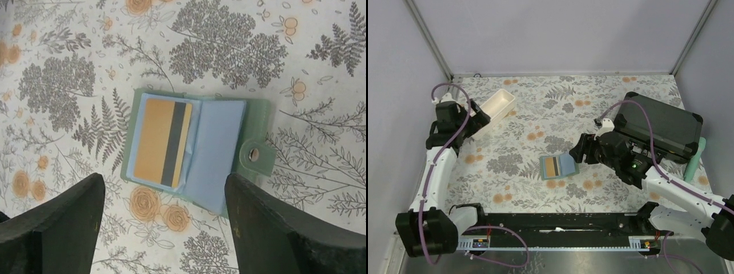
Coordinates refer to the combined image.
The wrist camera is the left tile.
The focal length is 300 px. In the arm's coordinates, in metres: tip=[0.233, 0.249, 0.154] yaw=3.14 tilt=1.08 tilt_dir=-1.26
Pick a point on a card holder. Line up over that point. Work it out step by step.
Card holder: at (220, 150)
Going straight down, the gripper lands at: (248, 178)
Gap right in the image ≈ -0.020 m
Gap up in the image ≈ 0.025 m
Image right, in the arm's axes = (cos(yaw), sin(yaw)) = (cos(3.14), sin(3.14)) = (-1.000, 0.002)
Image up, in the arm's axes = (-sin(yaw), cos(yaw)) = (-0.002, -1.000)
Move = gap right * image right + gap up * image up = -0.020 * (-1.000, 0.002) + 0.025 * (-0.002, -1.000) = (0.020, -0.025) m
Goal = tip + move = (0.233, 0.249) + (0.020, -0.025) = (0.253, 0.224) m
Distance to move = sqrt(0.020^2 + (-0.025)^2) = 0.032 m
Already lined up (within 0.02 m)? 0.032 >= 0.02, so no
